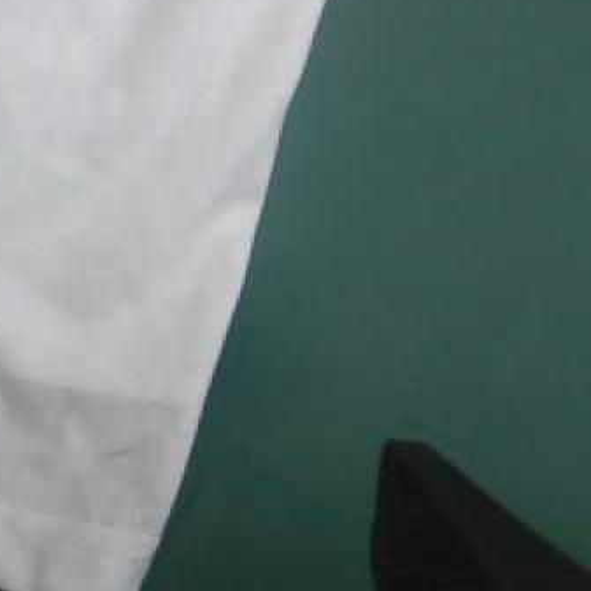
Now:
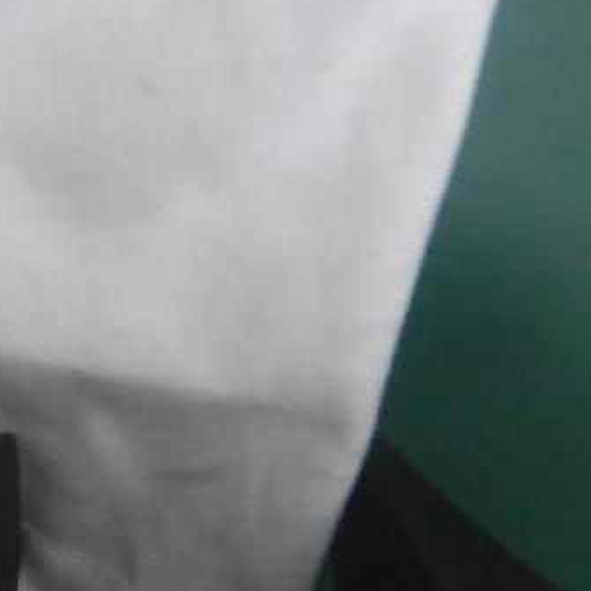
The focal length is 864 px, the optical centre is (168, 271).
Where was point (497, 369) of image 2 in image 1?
[290, 400]
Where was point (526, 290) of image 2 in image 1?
[300, 359]
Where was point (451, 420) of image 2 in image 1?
[270, 428]
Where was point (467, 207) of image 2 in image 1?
[269, 318]
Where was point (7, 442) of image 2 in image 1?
on the gripper
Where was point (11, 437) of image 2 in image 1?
on the gripper
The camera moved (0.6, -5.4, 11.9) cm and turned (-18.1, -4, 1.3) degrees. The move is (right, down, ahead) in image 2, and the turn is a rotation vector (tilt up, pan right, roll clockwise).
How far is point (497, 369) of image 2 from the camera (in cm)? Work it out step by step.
In image 1: (290, 400)
Lens distortion: small
Corrected for the turn = (290, 400) rotated by (18.1, 4, -1.3) degrees = (353, 121)
Parallax in y = 121 - 369 = -248 px
Pixels from centre = 121 - 271 = -150 px
Depth = (focal length · move down - pixels from centre · move ahead) / parallax = (864 · (-5.4) - (-150) · 11.9) / (-248) = (-4665.6 - (-1785)) / (-248) = -2880.6 / (-248) = 11.6 cm
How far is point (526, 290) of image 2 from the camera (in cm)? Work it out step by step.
In image 1: (300, 359)
Lens distortion: small
Corrected for the turn = (300, 359) rotated by (18.1, 4, -1.3) degrees = (365, 78)
Parallax in y = 78 - 290 = -212 px
Pixels from centre = 78 - 271 = -193 px
Depth = (focal length · move down - pixels from centre · move ahead) / parallax = (864 · (-5.4) - (-193) · 11.9) / (-212) = (-4665.6 - (-2296.7)) / (-212) = -2368.9 / (-212) = 11.2 cm
